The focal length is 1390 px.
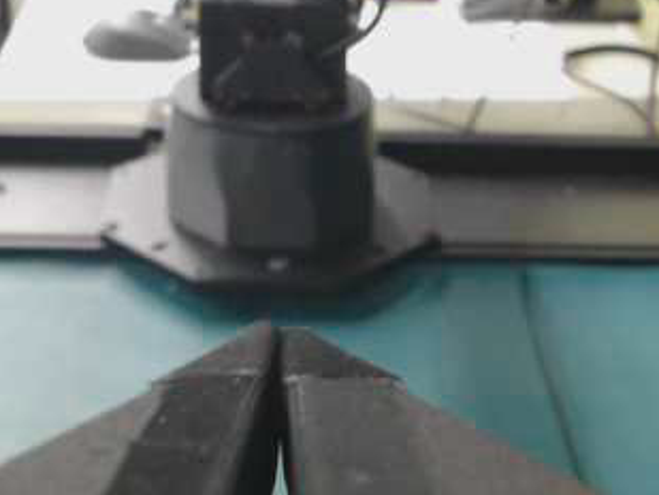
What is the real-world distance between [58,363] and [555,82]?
620 mm

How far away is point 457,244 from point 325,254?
0.285ft

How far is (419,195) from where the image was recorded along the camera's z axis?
0.76m

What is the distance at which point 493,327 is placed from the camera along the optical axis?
0.67 metres

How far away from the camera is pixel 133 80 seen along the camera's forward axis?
113.7cm

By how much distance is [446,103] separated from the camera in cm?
111.0

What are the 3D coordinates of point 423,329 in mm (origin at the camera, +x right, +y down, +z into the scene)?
(45, 40, 667)

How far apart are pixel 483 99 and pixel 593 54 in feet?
0.51

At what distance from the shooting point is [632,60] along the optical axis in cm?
121.1

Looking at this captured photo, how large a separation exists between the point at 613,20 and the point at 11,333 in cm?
78.3

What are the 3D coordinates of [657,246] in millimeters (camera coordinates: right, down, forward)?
(175, 0, 745)

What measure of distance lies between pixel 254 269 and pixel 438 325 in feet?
0.31

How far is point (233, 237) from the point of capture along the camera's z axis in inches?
26.92

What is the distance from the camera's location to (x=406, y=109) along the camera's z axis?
1095 mm

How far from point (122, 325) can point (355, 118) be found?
0.512ft

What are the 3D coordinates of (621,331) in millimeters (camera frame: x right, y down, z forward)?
(142, 41, 675)

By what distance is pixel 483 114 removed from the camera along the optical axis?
3.690 feet

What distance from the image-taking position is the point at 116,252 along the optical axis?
2.419 feet
